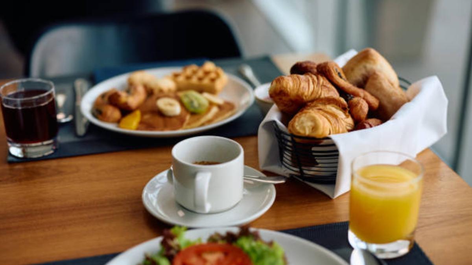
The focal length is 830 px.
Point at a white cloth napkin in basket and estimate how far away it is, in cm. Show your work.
Position in the image: (384, 136)
Edges: (259, 163), (446, 112)
Apparent span = √((446 - 259)² + (163 - 112)²) = 194 px
Real span ≈ 24.3 cm
Depth = focal length · real span / apparent span = 830 · 24.3 / 194 = 104.0 cm
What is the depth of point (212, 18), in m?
1.708
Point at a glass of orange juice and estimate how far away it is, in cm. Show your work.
Position in the image: (384, 203)
Edges: (380, 257), (388, 152)
Apparent span = √((388 - 380)² + (257 - 152)²) = 105 px
Real span ≈ 11.4 cm
Depth = focal length · real span / apparent span = 830 · 11.4 / 105 = 90.1 cm
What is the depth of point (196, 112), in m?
1.234
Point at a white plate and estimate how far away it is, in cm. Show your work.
Position in the image: (120, 82)
Edges: (80, 105), (253, 101)
Apparent span = √((253 - 80)² + (105 - 101)²) = 173 px
Real span ≈ 27.8 cm
Depth = focal length · real span / apparent span = 830 · 27.8 / 173 = 133.4 cm
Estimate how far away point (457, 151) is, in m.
1.792
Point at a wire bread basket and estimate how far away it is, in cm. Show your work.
Position in the image: (311, 154)
Edges: (284, 167), (410, 83)
Apparent span = √((410 - 284)² + (167 - 83)²) = 151 px
Real span ≈ 18.6 cm
Depth = focal length · real span / apparent span = 830 · 18.6 / 151 = 102.2 cm
